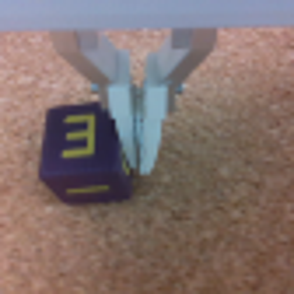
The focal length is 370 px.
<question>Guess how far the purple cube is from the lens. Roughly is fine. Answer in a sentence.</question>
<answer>Seen from the camera, the purple cube lies at a depth of 23 cm.</answer>
